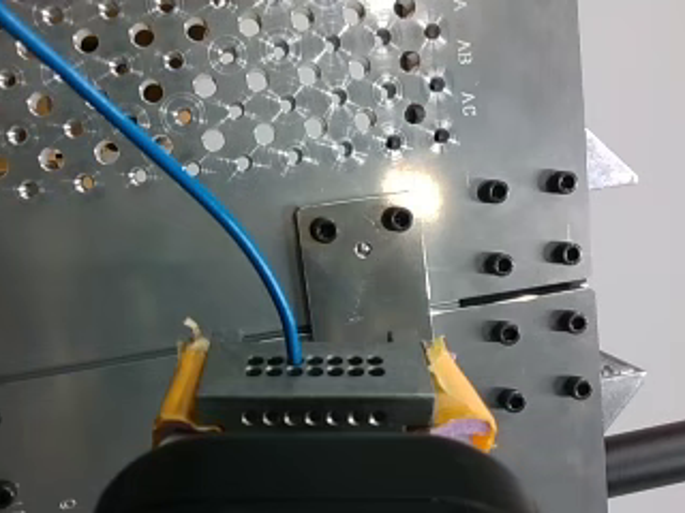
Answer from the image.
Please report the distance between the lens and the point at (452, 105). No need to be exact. Looks like 26 centimetres.
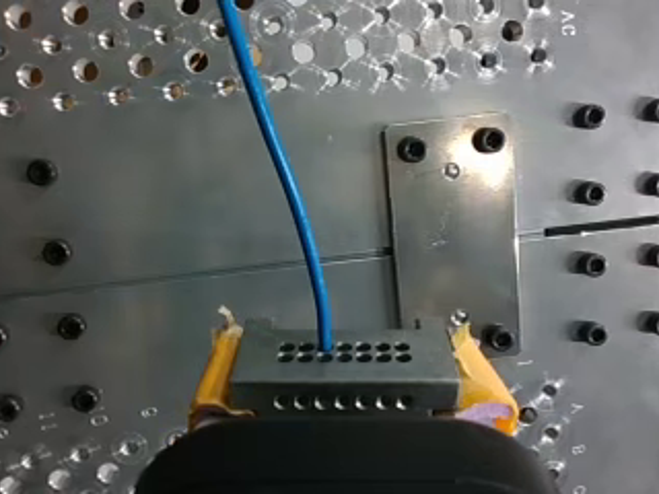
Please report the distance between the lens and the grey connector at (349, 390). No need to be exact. Looks like 11 centimetres.
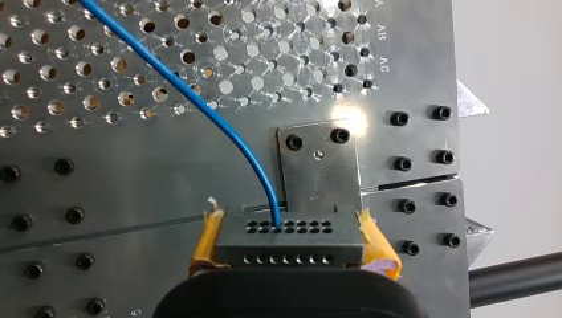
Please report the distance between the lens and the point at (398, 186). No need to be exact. Looks like 27 centimetres.
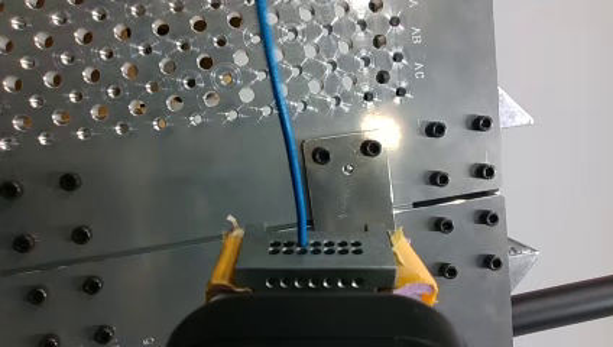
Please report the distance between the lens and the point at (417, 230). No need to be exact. Looks like 27 centimetres.
